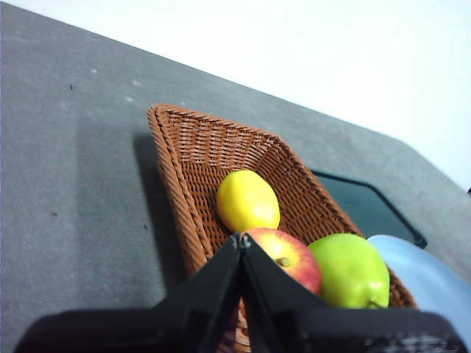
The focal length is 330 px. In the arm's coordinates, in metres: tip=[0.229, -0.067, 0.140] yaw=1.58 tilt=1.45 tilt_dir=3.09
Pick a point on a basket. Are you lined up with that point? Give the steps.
Basket: at (195, 158)
Spot straight below the gripper: below the image
Offset right in the image ≈ -0.013 m
Offset up in the image ≈ 0.272 m
Image right, in the arm's axes = (cos(yaw), sin(yaw)) = (cos(1.58), sin(1.58)) = (-0.009, 1.000)
Image up, in the arm's axes = (-sin(yaw), cos(yaw)) = (-1.000, -0.009)
Move = offset right × image right + offset up × image up = -0.013 × (-0.009, 1.000) + 0.272 × (-1.000, -0.009) = (-0.272, -0.015) m
Goal = tip + move = (0.229, -0.067) + (-0.272, -0.015) = (-0.043, -0.082) m
Distance to move = √((-0.272)² + (-0.015)²) = 0.272 m
Lined up (within 0.02 m)? 0.272 ≥ 0.02, so no
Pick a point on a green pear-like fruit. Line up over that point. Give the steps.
Green pear-like fruit: at (352, 269)
Spot straight below the gripper: below the image
Offset right in the image ≈ 0.114 m
Offset up in the image ≈ 0.092 m
Image right, in the arm's axes = (cos(yaw), sin(yaw)) = (cos(1.58), sin(1.58)) = (-0.009, 1.000)
Image up, in the arm's axes = (-sin(yaw), cos(yaw)) = (-1.000, -0.009)
Move = offset right × image right + offset up × image up = 0.114 × (-0.009, 1.000) + 0.092 × (-1.000, -0.009) = (-0.093, 0.113) m
Goal = tip + move = (0.229, -0.067) + (-0.093, 0.113) = (0.136, 0.046) m
Distance to move = √((-0.093)² + 0.113²) = 0.146 m
Lined up to begin with (within 0.02 m)? 0.146 ≥ 0.02, so no
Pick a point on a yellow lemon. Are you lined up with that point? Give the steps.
Yellow lemon: at (247, 200)
Spot straight below the gripper: below the image
Offset right in the image ≈ 0.036 m
Offset up in the image ≈ 0.160 m
Image right, in the arm's axes = (cos(yaw), sin(yaw)) = (cos(1.58), sin(1.58)) = (-0.009, 1.000)
Image up, in the arm's axes = (-sin(yaw), cos(yaw)) = (-1.000, -0.009)
Move = offset right × image right + offset up × image up = 0.036 × (-0.009, 1.000) + 0.160 × (-1.000, -0.009) = (-0.160, 0.035) m
Goal = tip + move = (0.229, -0.067) + (-0.160, 0.035) = (0.069, -0.032) m
Distance to move = √((-0.160)² + 0.035²) = 0.164 m
Lined up (within 0.02 m)? 0.164 ≥ 0.02, so no
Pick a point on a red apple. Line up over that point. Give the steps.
Red apple: at (288, 256)
Spot straight below the gripper: below the image
Offset right in the image ≈ 0.062 m
Offset up in the image ≈ 0.084 m
Image right, in the arm's axes = (cos(yaw), sin(yaw)) = (cos(1.58), sin(1.58)) = (-0.009, 1.000)
Image up, in the arm's axes = (-sin(yaw), cos(yaw)) = (-1.000, -0.009)
Move = offset right × image right + offset up × image up = 0.062 × (-0.009, 1.000) + 0.084 × (-1.000, -0.009) = (-0.085, 0.061) m
Goal = tip + move = (0.229, -0.067) + (-0.085, 0.061) = (0.144, -0.006) m
Distance to move = √((-0.085)² + 0.061²) = 0.105 m
Lined up to begin with (within 0.02 m)? 0.105 ≥ 0.02, so no
